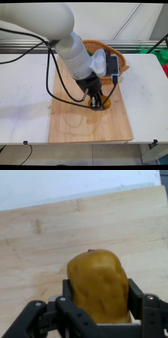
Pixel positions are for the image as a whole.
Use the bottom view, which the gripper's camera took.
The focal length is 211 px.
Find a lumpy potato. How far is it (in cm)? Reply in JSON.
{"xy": [98, 283], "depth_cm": 16.0}
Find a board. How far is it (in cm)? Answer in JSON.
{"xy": [33, 260], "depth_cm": 31.5}
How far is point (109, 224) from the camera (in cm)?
31.2
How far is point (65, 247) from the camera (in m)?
0.31
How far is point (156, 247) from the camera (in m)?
0.30
